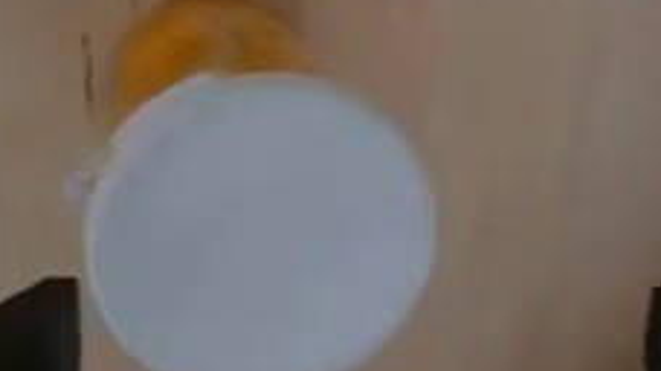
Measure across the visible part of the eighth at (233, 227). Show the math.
Actual size ≈ 4.3 cm
Edge pixels: (119, 345), (364, 94)
Size in pixels = √((364 − 119)² + (345 − 94)²) = 351 px
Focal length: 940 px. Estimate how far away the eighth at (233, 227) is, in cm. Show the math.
Distance = focal length × actual size / size in pixels = 940 × 4.3 / 351 = 11.5 cm
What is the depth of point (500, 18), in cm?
18.2
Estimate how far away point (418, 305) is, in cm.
20.5
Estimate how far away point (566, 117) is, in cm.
19.4
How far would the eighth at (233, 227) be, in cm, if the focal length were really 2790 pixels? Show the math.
Distance = focal length × actual size / size in pixels = 2790 × 4.3 / 351 = 34.2 cm
